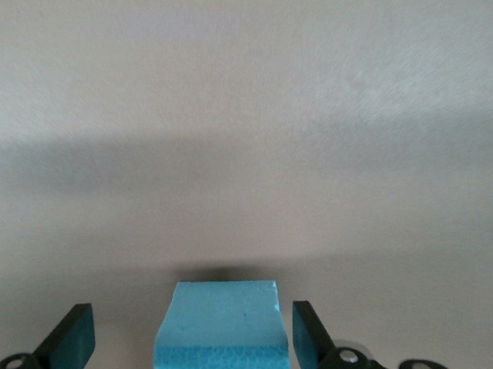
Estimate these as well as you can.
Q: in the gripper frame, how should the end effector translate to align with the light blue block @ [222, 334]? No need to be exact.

Right 13 millimetres, down 1 millimetre

